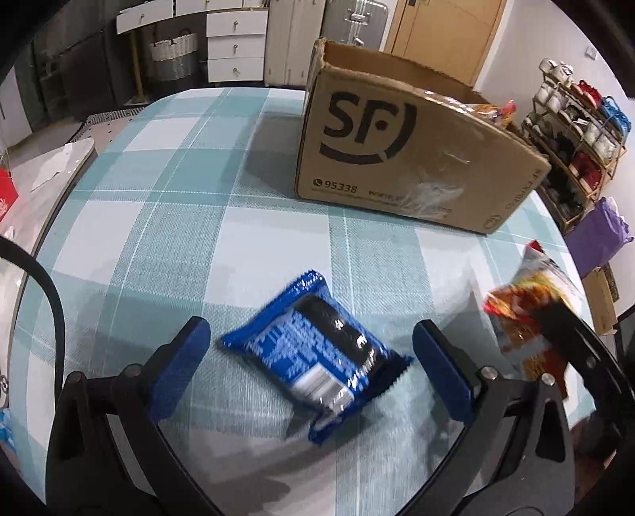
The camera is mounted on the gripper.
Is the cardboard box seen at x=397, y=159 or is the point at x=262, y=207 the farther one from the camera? the point at x=262, y=207
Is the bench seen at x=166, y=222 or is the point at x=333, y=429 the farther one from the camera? the bench seen at x=166, y=222
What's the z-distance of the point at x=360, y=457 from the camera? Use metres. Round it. around 0.11 metres
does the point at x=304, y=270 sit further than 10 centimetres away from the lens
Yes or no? yes
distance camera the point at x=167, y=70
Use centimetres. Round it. around 123 centimetres
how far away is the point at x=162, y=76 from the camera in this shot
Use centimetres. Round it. around 127 centimetres
